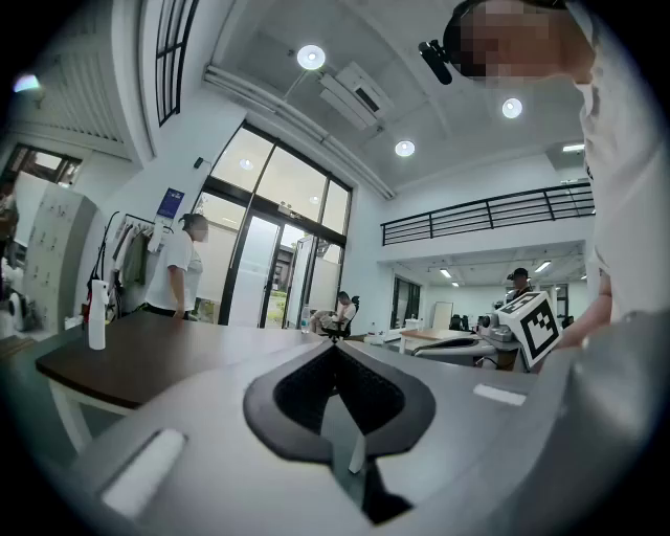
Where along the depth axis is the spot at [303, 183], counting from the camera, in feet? 12 ft.
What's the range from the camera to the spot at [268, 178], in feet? 10 ft.
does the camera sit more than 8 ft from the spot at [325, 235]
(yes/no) Yes.
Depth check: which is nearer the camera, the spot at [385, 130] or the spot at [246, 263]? The spot at [246, 263].
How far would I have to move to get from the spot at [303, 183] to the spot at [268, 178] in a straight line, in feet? 3 ft.
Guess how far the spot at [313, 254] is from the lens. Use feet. 12 ft.
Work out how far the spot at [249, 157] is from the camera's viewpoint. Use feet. 9 ft.
